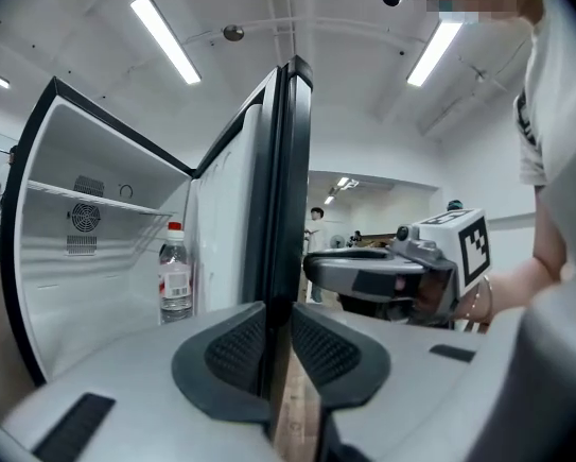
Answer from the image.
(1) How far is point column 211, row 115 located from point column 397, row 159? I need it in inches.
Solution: approximately 146.2 inches
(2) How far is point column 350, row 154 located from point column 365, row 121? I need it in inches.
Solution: approximately 31.0 inches
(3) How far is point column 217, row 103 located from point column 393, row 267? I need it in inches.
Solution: approximately 154.0 inches
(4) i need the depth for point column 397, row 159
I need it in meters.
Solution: approximately 2.477 meters
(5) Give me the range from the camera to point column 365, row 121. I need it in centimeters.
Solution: approximately 245.7 centimeters
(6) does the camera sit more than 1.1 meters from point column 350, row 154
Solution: yes
